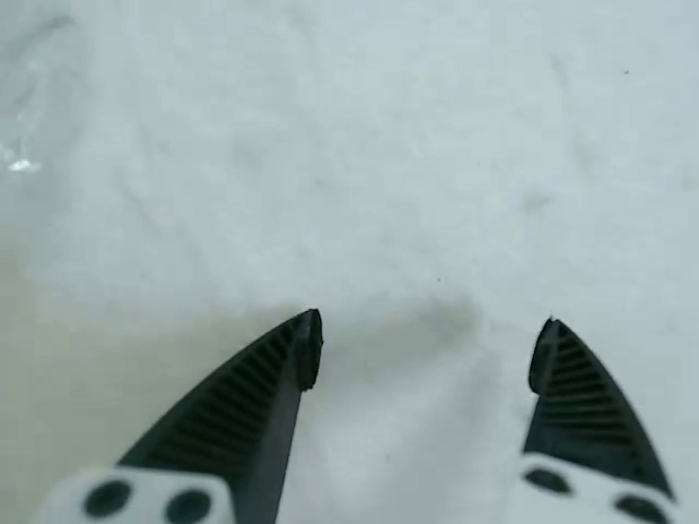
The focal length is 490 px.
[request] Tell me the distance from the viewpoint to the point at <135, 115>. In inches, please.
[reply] 5.2 inches
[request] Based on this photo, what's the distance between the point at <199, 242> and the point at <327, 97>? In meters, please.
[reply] 0.055 meters
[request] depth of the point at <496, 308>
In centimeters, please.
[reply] 16.0 centimeters
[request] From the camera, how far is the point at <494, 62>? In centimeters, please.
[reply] 15.2 centimeters
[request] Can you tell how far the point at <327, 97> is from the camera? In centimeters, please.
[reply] 14.1 centimeters
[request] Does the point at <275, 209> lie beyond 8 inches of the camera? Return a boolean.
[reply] False
